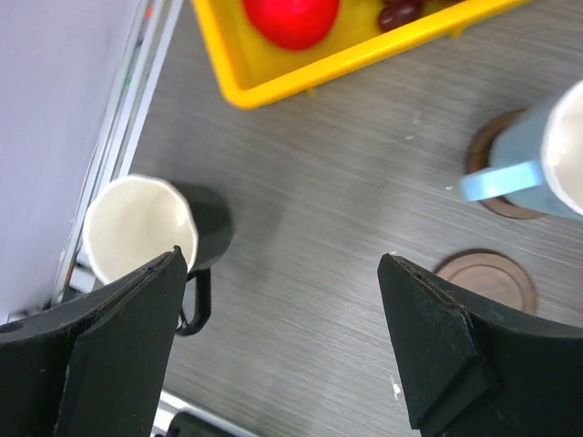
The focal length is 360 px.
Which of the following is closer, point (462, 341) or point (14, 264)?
point (462, 341)

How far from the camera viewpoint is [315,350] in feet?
1.102

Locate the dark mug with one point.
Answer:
(206, 222)

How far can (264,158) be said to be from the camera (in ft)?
1.095

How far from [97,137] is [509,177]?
0.394 m

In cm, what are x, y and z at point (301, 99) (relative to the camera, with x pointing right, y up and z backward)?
(0.9, 11.0, -32.5)

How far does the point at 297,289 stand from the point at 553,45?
0.976 ft

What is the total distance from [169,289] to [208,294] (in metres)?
0.167

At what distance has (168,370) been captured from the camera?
36.3 centimetres

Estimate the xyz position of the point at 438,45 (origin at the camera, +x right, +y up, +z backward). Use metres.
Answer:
(0.125, 0.149, -0.302)

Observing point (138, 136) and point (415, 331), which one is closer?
point (415, 331)

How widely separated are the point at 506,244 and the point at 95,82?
1.403 ft

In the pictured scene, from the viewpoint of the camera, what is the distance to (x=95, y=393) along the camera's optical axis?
7.8cm

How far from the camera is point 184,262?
149mm

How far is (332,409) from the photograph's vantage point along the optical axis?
337 millimetres

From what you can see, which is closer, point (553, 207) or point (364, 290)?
point (553, 207)

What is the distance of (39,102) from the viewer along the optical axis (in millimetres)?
321

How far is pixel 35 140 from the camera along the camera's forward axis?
33.3 centimetres
